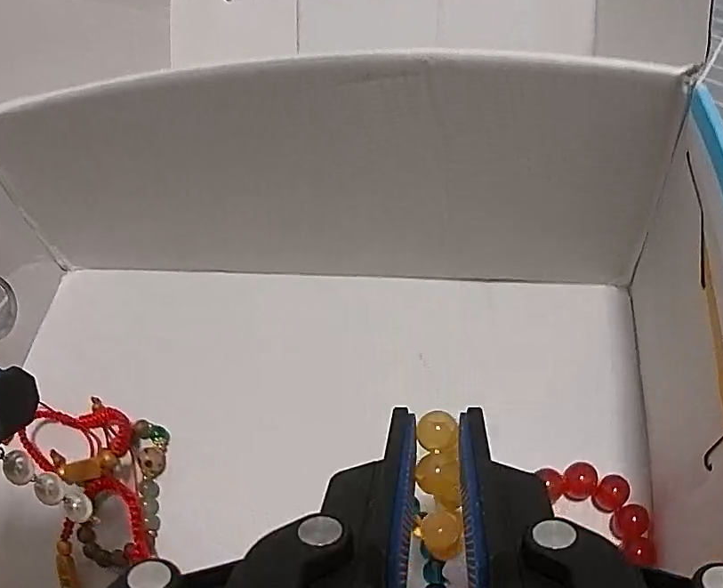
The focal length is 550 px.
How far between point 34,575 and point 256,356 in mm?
159

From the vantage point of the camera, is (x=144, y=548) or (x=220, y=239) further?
(x=220, y=239)

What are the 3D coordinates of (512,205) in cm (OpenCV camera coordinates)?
(6.1, -3.6, 21.5)

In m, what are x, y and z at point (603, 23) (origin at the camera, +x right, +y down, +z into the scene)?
(0.158, -0.185, 0.313)

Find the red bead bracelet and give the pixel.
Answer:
(606, 505)

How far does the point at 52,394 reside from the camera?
0.851ft

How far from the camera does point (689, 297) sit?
0.156 meters

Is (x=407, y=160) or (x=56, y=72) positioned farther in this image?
(x=56, y=72)

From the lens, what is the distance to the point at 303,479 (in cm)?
21.4

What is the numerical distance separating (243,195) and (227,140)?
31mm

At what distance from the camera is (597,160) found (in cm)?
18.7

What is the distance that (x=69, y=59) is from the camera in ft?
0.970

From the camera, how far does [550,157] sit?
7.53 inches

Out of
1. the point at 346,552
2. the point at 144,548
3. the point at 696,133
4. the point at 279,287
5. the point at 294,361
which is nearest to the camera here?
the point at 346,552

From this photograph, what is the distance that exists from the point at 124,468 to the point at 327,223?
0.143m

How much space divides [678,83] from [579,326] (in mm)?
119

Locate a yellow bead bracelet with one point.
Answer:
[439, 479]

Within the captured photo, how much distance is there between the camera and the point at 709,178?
13.7cm

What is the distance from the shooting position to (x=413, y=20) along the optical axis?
37.0 cm
